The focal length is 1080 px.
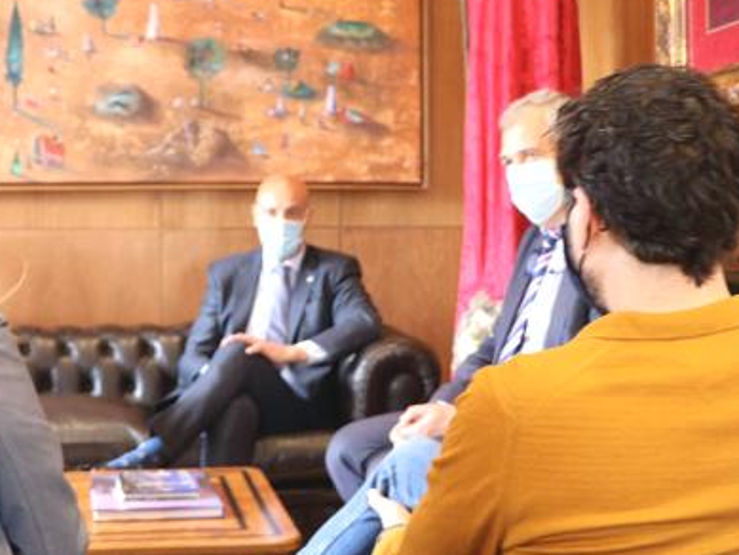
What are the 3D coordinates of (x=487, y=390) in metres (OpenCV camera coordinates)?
(0.12, 0.12, 1.16)

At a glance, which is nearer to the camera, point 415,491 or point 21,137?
point 415,491

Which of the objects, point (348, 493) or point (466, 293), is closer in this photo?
point (348, 493)

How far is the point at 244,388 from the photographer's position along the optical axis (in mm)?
3971

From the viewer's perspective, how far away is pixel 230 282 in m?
4.38

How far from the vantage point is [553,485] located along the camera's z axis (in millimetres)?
1155

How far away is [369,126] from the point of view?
16.2 feet

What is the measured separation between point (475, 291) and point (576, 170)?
2812 millimetres

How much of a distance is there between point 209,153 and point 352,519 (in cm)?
321

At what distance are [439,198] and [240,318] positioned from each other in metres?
1.27

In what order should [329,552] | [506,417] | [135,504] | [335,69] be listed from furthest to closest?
[335,69]
[135,504]
[329,552]
[506,417]

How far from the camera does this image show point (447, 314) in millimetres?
5161

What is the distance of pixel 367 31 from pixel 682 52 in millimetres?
1695

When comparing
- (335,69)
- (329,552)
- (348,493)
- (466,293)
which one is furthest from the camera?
(335,69)

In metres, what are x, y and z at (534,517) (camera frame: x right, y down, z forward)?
(0.18, 0.26, 1.18)

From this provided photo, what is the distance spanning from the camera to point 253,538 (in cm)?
252

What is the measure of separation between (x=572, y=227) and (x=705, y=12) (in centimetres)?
250

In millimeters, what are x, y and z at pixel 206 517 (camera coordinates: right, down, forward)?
(-404, 594, 2668)

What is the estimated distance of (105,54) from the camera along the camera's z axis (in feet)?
15.4

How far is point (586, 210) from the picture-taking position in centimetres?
128

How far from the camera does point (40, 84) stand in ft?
15.3

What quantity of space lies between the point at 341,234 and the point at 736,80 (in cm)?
215

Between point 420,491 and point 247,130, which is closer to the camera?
point 420,491
